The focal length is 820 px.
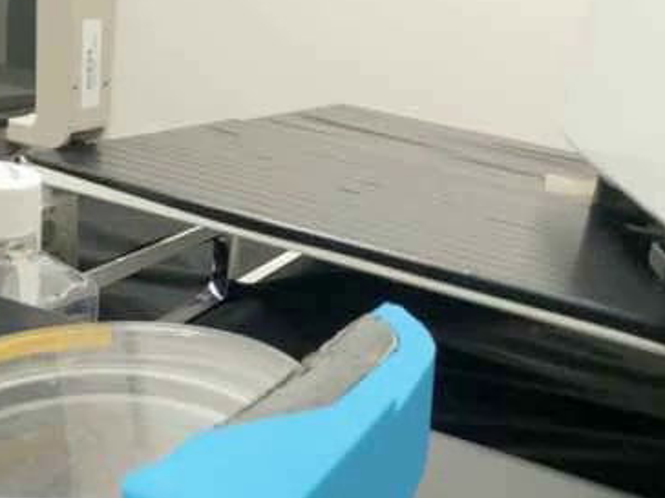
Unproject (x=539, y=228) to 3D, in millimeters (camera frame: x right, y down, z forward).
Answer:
(126, -12, 496)

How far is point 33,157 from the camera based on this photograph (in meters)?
0.467

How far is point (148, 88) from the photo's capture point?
4.315 ft

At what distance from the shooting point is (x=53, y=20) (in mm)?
487

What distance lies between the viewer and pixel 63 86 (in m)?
0.501

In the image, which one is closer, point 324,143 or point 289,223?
point 289,223

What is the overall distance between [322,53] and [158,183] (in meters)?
0.804

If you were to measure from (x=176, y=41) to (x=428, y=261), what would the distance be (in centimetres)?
99.1

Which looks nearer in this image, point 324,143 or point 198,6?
point 324,143

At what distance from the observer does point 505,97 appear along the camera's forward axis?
3.732 feet

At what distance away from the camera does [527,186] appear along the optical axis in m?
0.624

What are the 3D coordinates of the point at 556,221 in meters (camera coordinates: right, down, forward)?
(0.144, -0.018, 0.527)

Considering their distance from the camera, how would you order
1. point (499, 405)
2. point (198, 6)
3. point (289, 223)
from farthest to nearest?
1. point (198, 6)
2. point (499, 405)
3. point (289, 223)

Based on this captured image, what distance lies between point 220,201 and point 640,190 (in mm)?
207

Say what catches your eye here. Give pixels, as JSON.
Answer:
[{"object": "petri dish", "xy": [75, 415]}]

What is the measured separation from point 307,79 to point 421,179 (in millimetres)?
681

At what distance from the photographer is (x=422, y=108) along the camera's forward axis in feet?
3.885

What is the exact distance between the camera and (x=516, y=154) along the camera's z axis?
2.573 ft
